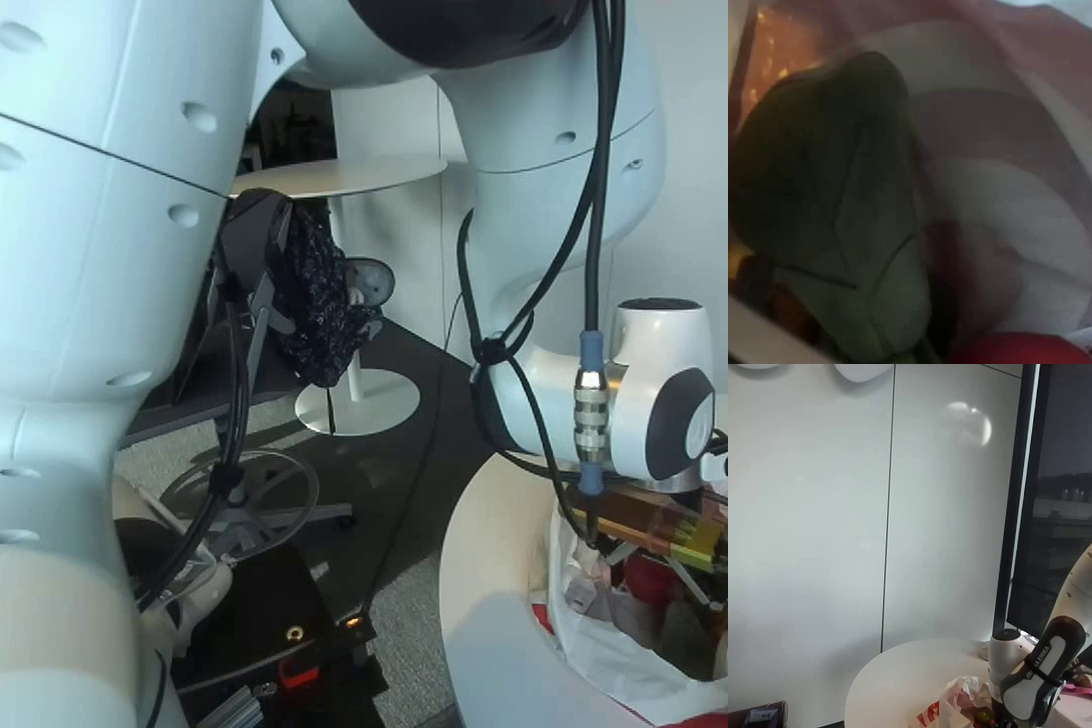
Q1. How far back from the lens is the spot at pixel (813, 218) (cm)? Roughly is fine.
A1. 19 centimetres

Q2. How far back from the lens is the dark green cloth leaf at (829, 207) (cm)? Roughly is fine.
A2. 19 centimetres

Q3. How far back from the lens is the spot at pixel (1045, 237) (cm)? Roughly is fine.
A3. 23 centimetres

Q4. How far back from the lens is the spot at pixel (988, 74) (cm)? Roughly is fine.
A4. 22 centimetres

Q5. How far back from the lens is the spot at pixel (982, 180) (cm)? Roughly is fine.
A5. 23 centimetres

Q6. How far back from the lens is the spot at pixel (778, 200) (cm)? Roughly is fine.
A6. 19 centimetres

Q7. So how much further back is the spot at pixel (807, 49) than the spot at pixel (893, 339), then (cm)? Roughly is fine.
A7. 3 centimetres

